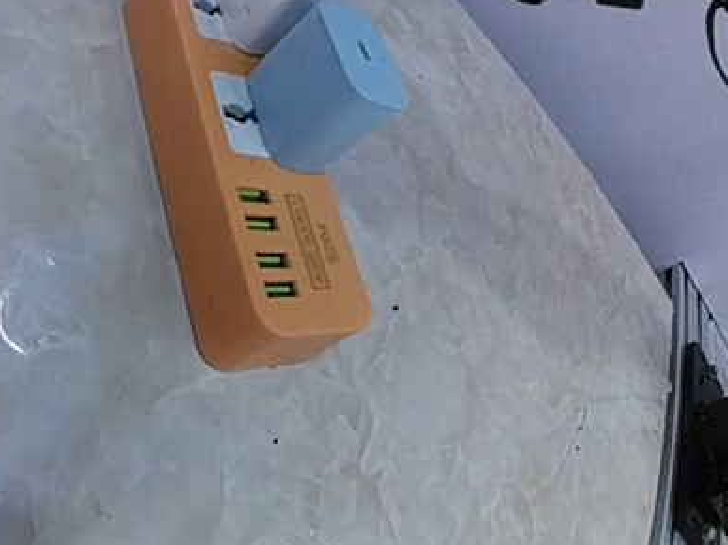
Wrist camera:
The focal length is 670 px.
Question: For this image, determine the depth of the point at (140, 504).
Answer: 16.6 cm

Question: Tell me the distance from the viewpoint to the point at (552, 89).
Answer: 58.4 cm

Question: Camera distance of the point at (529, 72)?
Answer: 58.1 cm

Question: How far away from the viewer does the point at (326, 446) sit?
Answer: 22.0 cm

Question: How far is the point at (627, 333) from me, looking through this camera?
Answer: 45.3 cm

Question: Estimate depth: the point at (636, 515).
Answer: 36.1 cm

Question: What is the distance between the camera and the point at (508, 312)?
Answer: 34.3 cm

